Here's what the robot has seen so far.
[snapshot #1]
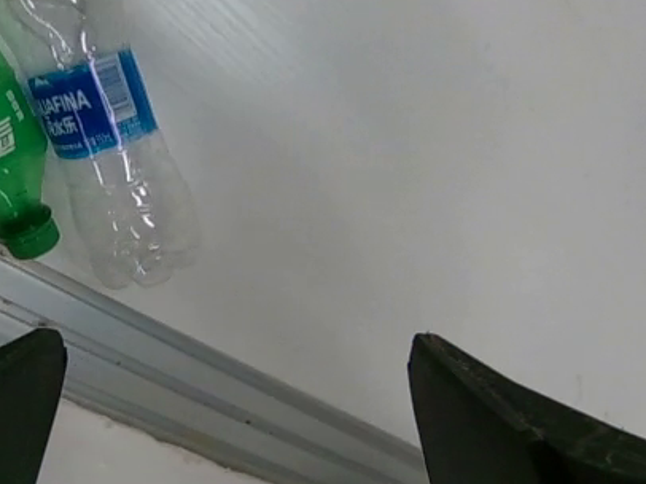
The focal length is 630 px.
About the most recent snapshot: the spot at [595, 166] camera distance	61.5 centimetres
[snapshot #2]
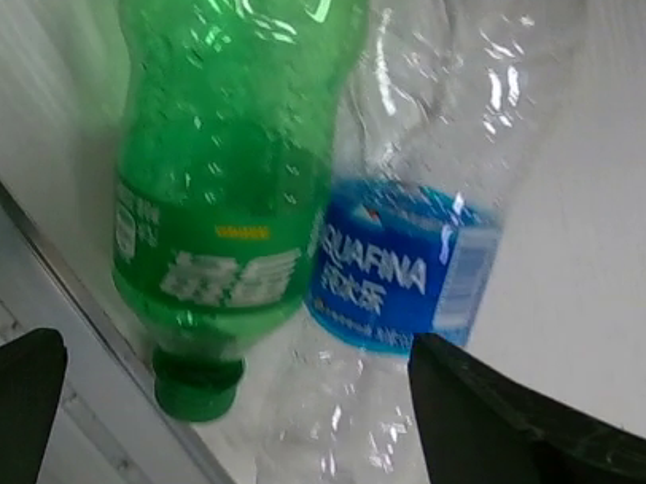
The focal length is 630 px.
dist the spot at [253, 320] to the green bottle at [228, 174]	4.6 centimetres
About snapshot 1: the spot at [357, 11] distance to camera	43.7 centimetres
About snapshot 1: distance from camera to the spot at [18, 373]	11.6 centimetres
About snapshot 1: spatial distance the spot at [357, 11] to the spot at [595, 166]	30.4 centimetres
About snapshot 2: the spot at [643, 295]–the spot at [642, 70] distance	10.7 centimetres
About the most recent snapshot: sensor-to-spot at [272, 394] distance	22.0 centimetres
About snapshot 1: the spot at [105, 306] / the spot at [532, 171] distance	38.3 centimetres
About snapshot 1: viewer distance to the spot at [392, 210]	49.5 centimetres
